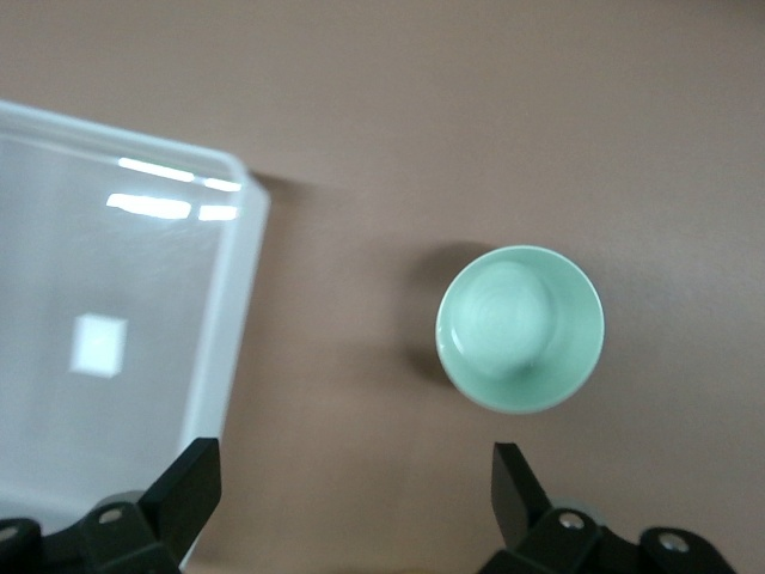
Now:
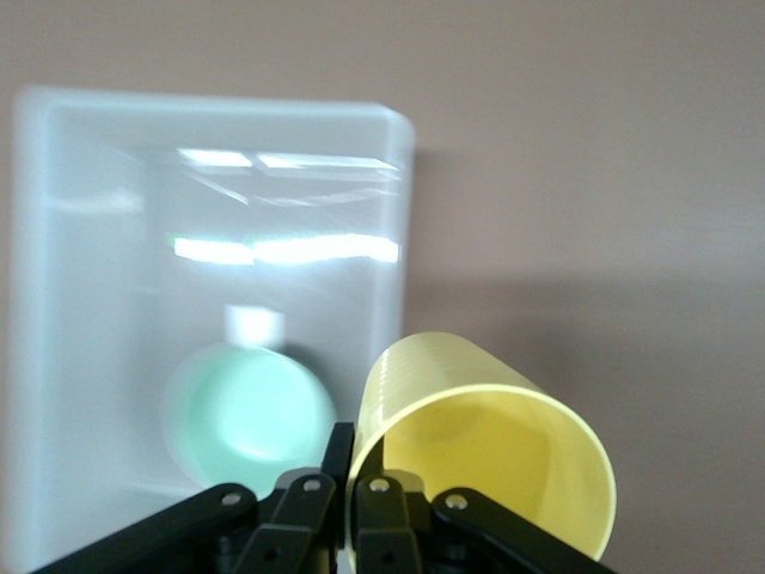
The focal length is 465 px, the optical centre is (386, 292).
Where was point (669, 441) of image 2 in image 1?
hidden
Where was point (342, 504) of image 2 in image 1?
on the gripper
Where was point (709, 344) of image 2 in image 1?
[549, 424]
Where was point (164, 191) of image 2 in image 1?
[15, 177]
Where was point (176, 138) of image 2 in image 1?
[24, 125]
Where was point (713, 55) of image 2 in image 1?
[603, 143]
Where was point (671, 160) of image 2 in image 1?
[546, 240]
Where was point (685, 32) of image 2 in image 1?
[581, 114]
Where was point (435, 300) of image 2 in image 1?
[290, 340]
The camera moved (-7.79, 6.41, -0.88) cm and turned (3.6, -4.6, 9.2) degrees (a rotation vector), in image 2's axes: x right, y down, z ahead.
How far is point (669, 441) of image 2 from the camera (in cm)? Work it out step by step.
Match in image 1: hidden, so can't triangulate
Depth by eye ~ 37.4 cm
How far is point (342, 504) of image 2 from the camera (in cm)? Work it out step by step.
Match in image 1: it moves with the camera, so can't triangulate
Depth by eye ~ 12.8 cm
